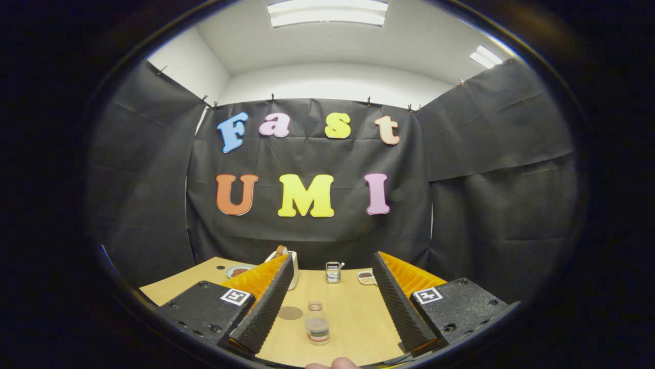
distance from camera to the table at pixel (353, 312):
45.6 cm
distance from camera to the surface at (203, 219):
96.5 cm
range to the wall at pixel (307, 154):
111.9 cm
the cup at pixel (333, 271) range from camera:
74.7 cm
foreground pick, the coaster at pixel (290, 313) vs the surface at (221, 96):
the coaster at pixel (290, 313)
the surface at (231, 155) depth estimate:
109.7 cm
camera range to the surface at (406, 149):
113.9 cm
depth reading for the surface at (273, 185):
106.1 cm
